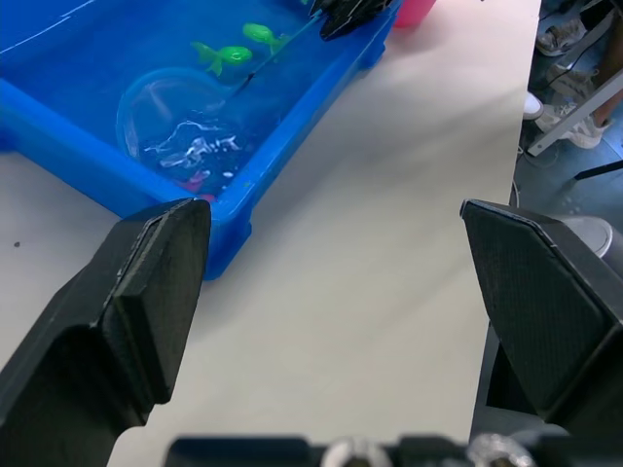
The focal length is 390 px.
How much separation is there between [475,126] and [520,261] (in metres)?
0.34

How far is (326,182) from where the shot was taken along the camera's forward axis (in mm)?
279

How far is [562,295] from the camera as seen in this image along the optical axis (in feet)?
0.21

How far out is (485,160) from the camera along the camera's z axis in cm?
35.3

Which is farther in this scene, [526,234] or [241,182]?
[241,182]

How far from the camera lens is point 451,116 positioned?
37.2 centimetres

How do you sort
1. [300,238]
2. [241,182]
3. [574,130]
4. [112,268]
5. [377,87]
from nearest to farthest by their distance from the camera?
[112,268]
[241,182]
[300,238]
[377,87]
[574,130]

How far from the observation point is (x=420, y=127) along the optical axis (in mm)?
349

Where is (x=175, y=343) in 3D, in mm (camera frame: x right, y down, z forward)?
(-25, 21, 71)

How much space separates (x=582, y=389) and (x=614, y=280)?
18mm

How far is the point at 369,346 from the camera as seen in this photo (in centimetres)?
23.0

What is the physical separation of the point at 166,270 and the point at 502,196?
33.4 cm

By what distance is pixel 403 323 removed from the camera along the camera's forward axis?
0.799ft

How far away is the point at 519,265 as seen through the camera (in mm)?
73

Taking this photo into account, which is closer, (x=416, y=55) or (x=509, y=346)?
(x=509, y=346)

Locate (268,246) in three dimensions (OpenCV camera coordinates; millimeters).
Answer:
(-27, 8, 240)

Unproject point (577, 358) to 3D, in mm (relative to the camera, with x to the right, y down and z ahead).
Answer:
(43, 20, 60)

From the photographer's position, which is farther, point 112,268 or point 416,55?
point 416,55

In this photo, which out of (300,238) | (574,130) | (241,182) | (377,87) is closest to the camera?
(241,182)

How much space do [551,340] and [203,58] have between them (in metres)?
0.27

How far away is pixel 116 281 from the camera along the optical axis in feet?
0.19

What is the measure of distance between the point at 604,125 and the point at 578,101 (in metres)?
0.10

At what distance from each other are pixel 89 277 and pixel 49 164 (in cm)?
19.1
